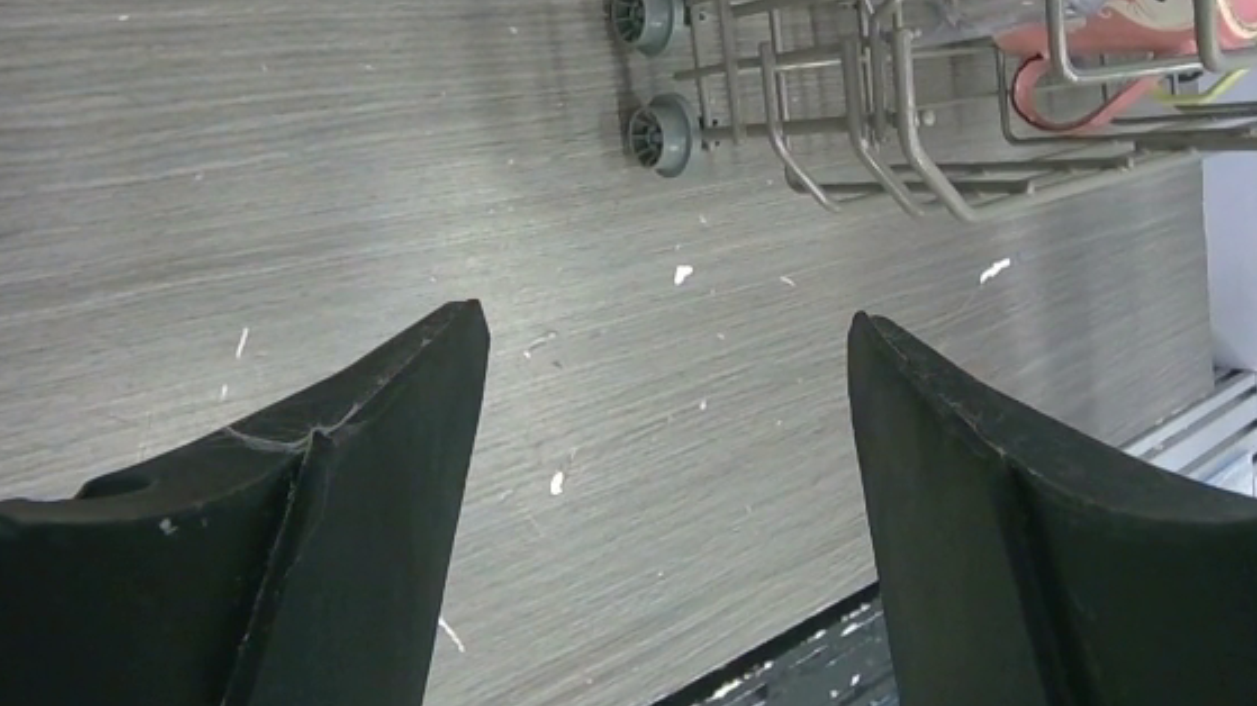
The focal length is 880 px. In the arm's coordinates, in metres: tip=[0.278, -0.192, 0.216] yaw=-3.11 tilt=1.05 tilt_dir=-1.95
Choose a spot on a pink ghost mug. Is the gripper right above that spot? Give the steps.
Pink ghost mug: pixel (1150, 16)
Where the gripper would land: (343, 283)
Error right in the picture ≈ 0.319 m
Error up in the picture ≈ 0.123 m
Picture right, in the arm's axes = (cos(yaw), sin(yaw)) = (cos(-3.11), sin(-3.11)) = (-1.000, -0.032)
Picture up, in the arm's axes = (-sin(yaw), cos(yaw)) = (0.032, -1.000)
Move = error right × picture right + error up × picture up = 0.319 × (-1.000, -0.032) + 0.123 × (0.032, -1.000) = (-0.315, -0.133) m
New position = tip + move = (0.278, -0.192) + (-0.315, -0.133) = (-0.037, -0.325) m
Distance to move = √((-0.315)² + (-0.133)²) = 0.342 m
Lined up (within 0.02 m)? 0.342 ≥ 0.02, so no
